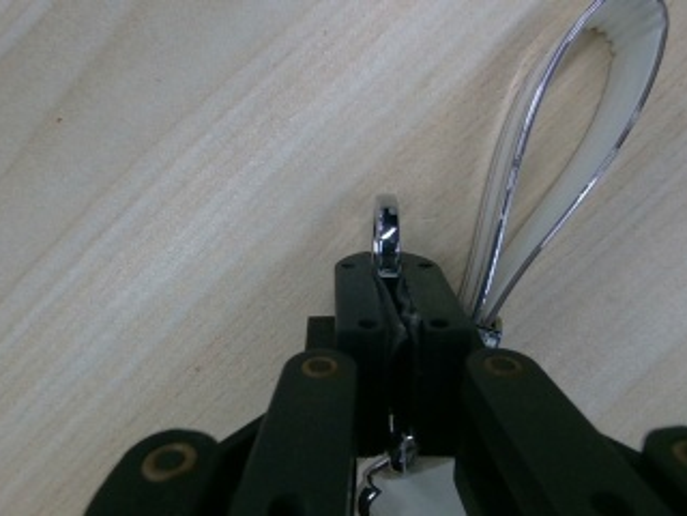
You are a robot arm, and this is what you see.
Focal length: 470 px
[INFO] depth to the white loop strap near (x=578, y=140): 11 cm
